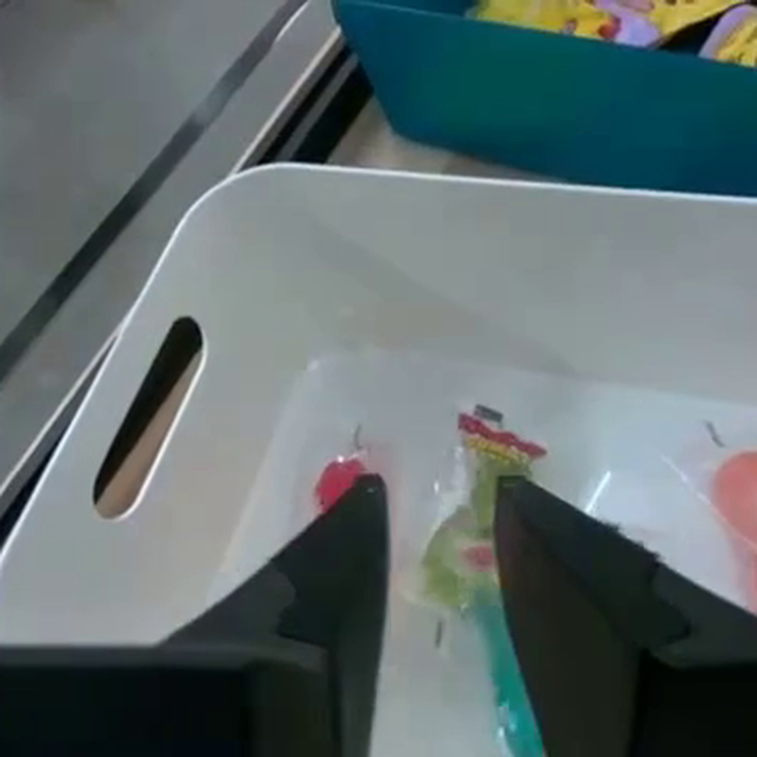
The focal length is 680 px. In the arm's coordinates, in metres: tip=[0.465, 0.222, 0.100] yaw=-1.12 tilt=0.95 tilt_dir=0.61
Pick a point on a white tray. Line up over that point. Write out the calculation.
White tray: at (230, 276)
Where the gripper would land: (493, 637)
Error right in the image ≈ -0.061 m
Error up in the image ≈ 0.086 m
Image right, in the arm's axes = (cos(yaw), sin(yaw)) = (cos(-1.12), sin(-1.12)) = (0.436, -0.900)
Image up, in the arm's axes = (-sin(yaw), cos(yaw)) = (0.900, 0.436)
Move = error right × image right + error up × image up = -0.061 × (0.436, -0.900) + 0.086 × (0.900, 0.436) = (0.051, 0.092) m
Goal = tip + move = (0.465, 0.222) + (0.051, 0.092) = (0.516, 0.314) m
Distance to move = √(0.051² + 0.092²) = 0.105 m
Lined up already (within 0.02 m)? 0.105 ≥ 0.02, so no
